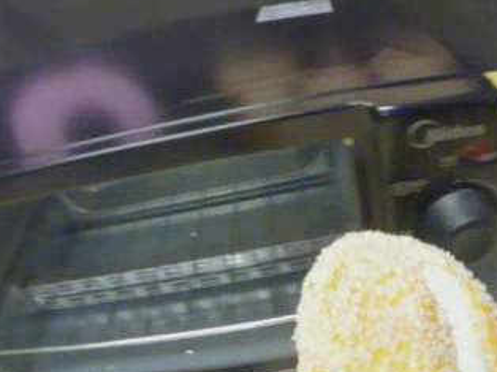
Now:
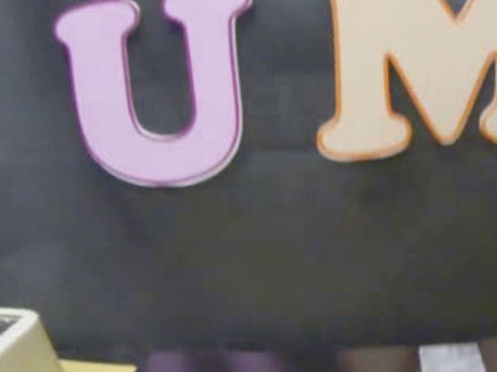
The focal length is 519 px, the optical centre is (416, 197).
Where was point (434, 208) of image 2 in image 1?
out of view
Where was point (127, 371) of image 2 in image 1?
hidden
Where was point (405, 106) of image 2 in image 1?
out of view
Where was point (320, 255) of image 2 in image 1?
[190, 1]
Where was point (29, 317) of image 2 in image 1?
out of view
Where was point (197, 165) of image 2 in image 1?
out of view
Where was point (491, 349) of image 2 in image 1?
out of view
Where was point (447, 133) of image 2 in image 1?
out of view
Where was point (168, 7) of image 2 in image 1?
out of view
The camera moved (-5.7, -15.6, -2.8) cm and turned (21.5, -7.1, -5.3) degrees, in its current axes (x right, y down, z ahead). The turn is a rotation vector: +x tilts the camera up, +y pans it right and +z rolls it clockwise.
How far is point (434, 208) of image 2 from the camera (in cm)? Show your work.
In image 1: out of view, so can't triangulate
Depth by eye ≈ 66.2 cm
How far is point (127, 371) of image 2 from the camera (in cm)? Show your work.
In image 1: hidden, so can't triangulate
Depth by eye ≈ 65.9 cm
